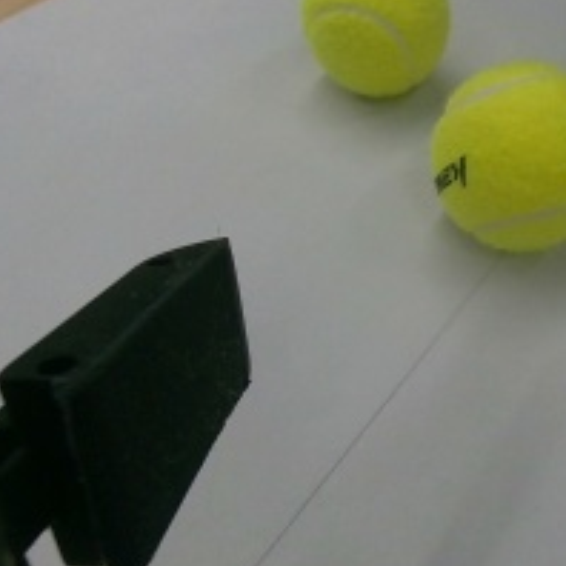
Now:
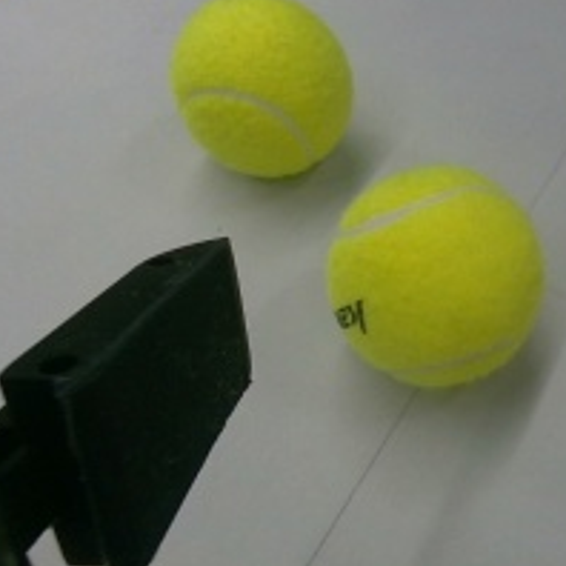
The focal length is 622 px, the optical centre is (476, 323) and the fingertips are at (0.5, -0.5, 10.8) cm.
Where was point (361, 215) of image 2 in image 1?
[469, 90]
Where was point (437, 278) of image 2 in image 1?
[531, 134]
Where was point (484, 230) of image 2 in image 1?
out of view
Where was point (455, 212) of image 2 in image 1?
[547, 87]
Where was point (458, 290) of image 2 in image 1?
[548, 146]
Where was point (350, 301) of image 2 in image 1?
[454, 159]
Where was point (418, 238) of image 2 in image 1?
[517, 104]
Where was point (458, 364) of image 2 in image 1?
[542, 217]
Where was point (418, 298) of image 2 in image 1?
[514, 151]
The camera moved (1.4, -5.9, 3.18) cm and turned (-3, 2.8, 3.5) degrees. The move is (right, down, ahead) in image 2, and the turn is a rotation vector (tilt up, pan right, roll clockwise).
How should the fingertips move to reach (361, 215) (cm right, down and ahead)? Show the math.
Same point in image 1: (469, 90)
Lens distortion: small
With the camera's turn undone = (469, 90) rotated by (3, -2.8, -3.5) degrees = (423, 53)
Parallax in y = 53 - 215 = -162 px
Pixels from centre = 53 - 323 = -270 px
Depth = (focal length * move down - pixels from centre * move ahead) / parallax = (622 * (-5.9) - (-270) * 3.18) / (-162) = (-3669.8 - (-858.6)) / (-162) = -2811.2 / (-162) = 17.4 cm
Right of the camera = (x - centre x) * depth / focal length = (361 - 476) * 17.4 / 622 = -3.2 cm
Down from the camera = (y - centre y) * depth / focal length = (215 - 323) * 17.4 / 622 = -3.0 cm
Offset = (right, down, depth) - fingertips = (-3.2, -3.0, 17.4) - (0.5, -0.5, 10.8) = (-3.7, -2.5, 6.6) cm
Between the fingers? no
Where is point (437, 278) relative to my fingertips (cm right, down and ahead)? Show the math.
Same point in image 1: (531, 134)
Lens distortion: small
With the camera's turn undone = (531, 134) rotated by (3, -2.8, -3.5) degrees = (488, 96)
Parallax in y = 96 - 278 = -182 px
Pixels from centre = 96 - 323 = -227 px
Depth = (focal length * move down - pixels from centre * move ahead) / parallax = (622 * (-5.9) - (-227) * 3.18) / (-182) = (-3669.8 - (-721.86)) / (-182) = -2947.94 / (-182) = 16.2 cm
Right of the camera = (x - centre x) * depth / focal length = (437 - 476) * 16.2 / 622 = -1.0 cm
Down from the camera = (y - centre y) * depth / focal length = (278 - 323) * 16.2 / 622 = -1.2 cm
Offset = (right, down, depth) - fingertips = (-1.0, -1.2, 16.2) - (0.5, -0.5, 10.8) = (-1.5, -0.7, 5.4) cm
Between the fingers? no
